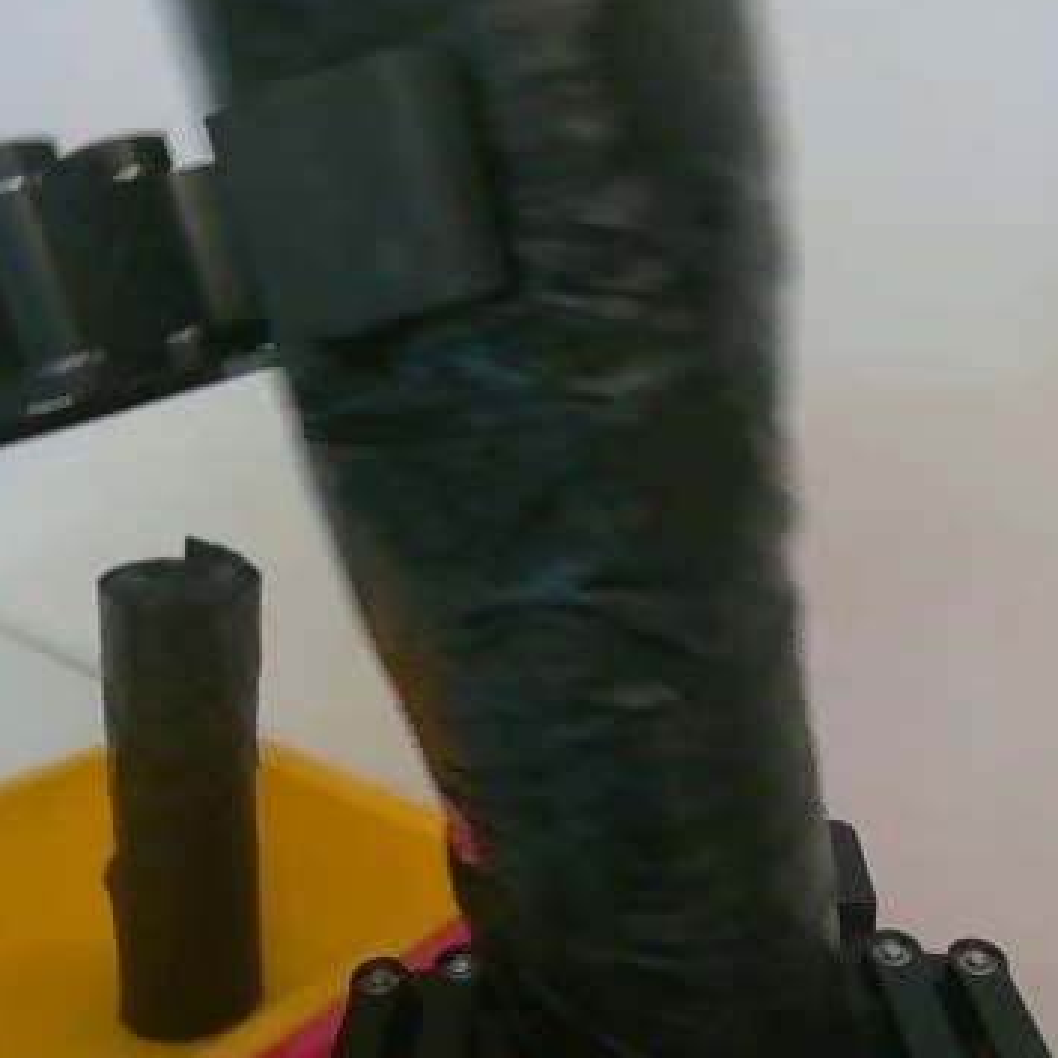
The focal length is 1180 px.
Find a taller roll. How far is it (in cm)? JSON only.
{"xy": [543, 463], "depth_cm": 9.9}
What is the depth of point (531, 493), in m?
0.101
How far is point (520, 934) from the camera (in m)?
0.127
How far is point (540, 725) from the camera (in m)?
0.112
